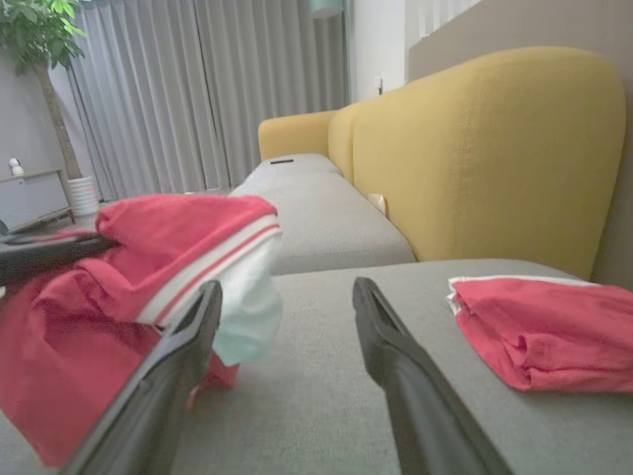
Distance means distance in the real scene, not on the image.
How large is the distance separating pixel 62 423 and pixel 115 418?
168 mm

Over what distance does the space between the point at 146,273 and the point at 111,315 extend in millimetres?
33

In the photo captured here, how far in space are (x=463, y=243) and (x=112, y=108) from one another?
13.724 ft

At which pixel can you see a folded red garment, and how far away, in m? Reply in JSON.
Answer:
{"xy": [572, 337], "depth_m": 0.263}

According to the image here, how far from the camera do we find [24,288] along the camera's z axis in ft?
0.606

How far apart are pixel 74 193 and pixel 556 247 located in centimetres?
362.3

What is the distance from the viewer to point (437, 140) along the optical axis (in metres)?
0.657

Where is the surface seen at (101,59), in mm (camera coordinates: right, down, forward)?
(-2335, -1956, 3412)

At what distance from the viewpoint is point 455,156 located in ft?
2.025

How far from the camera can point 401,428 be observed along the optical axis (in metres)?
0.070

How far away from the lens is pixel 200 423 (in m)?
0.235

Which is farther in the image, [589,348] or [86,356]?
[589,348]

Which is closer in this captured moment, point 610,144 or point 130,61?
point 610,144

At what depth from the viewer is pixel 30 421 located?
0.157 m

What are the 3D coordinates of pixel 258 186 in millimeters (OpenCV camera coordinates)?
(-249, -216, 1378)

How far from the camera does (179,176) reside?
12.665 feet

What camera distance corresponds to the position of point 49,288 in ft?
0.568

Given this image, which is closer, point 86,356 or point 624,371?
point 86,356
